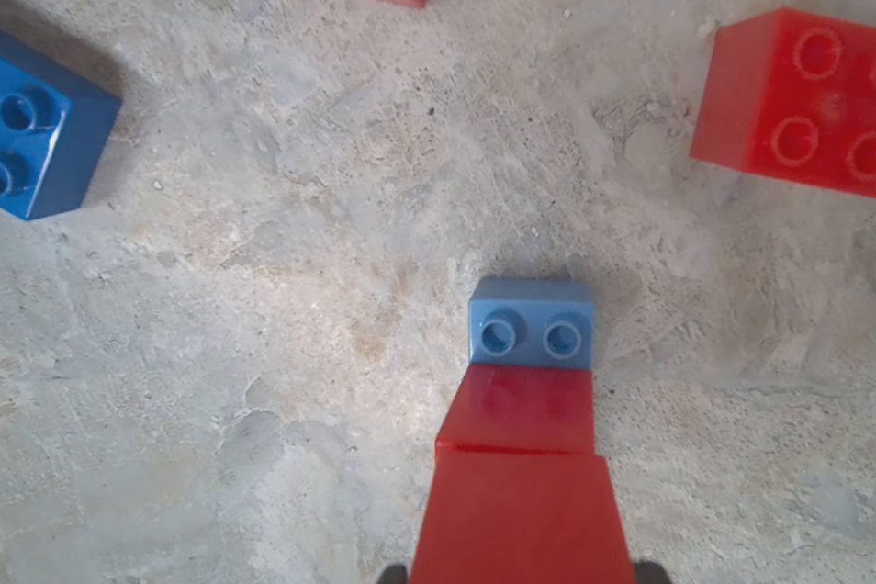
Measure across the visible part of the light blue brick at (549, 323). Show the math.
Actual span ≈ 3.2 cm
Edges: (469, 319), (594, 326)
Apparent span = sqrt((594 - 469)^2 + (326 - 319)^2) = 125 px
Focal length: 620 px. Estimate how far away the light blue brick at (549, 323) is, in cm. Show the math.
Distance = focal length * actual span / apparent span = 620 * 3.2 / 125 = 15.9 cm
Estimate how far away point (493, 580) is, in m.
0.082
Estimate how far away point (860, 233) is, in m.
0.173
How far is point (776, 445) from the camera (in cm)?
18.6
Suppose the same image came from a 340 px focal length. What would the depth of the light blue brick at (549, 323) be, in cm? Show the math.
Distance = focal length * actual span / apparent span = 340 * 3.2 / 125 = 8.7 cm
